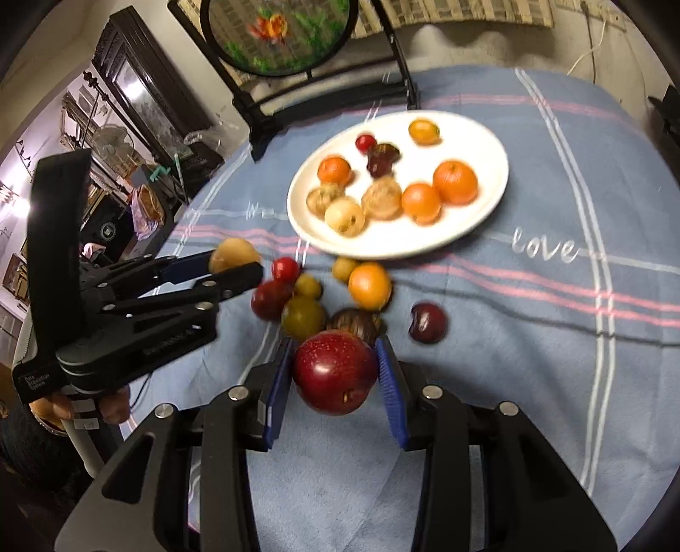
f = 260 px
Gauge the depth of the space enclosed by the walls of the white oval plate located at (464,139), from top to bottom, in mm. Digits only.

30

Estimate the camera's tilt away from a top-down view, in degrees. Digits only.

39

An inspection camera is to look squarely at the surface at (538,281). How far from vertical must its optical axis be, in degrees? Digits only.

0

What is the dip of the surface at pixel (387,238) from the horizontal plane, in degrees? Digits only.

3

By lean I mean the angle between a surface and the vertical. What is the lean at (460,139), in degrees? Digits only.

59

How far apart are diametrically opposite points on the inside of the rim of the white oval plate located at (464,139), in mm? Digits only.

246

